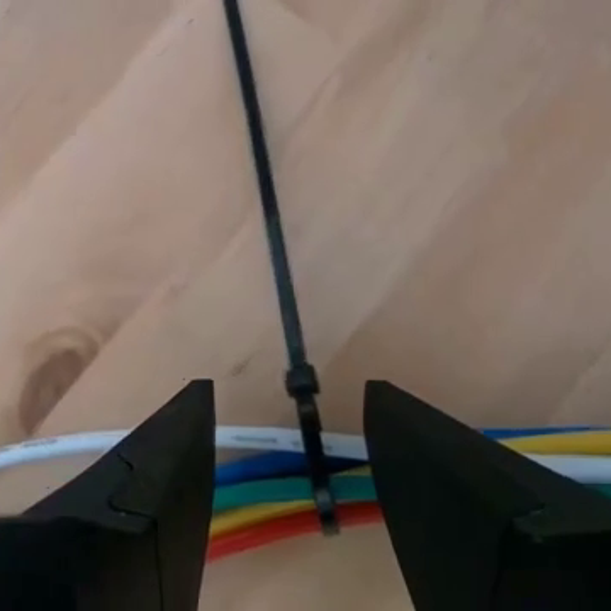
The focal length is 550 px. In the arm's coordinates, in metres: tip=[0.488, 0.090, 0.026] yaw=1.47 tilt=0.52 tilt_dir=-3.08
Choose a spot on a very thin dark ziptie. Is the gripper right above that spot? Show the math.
Very thin dark ziptie: pixel (301, 379)
Where the gripper would land: (295, 405)
Offset right in the image ≈ 0.001 m
Offset up in the image ≈ 0.006 m
Image right, in the arm's axes = (cos(yaw), sin(yaw)) = (cos(1.47), sin(1.47)) = (0.101, 0.995)
Image up, in the arm's axes = (-sin(yaw), cos(yaw)) = (-0.995, 0.101)
Move = offset right × image right + offset up × image up = 0.001 × (0.101, 0.995) + 0.006 × (-0.995, 0.101) = (-0.006, 0.002) m
Goal = tip + move = (0.488, 0.090) + (-0.006, 0.002) = (0.482, 0.092) m
Distance to move = √((-0.006)² + 0.002²) = 0.006 m
Lined up (within 0.02 m)? 0.006 < 0.02, so yes
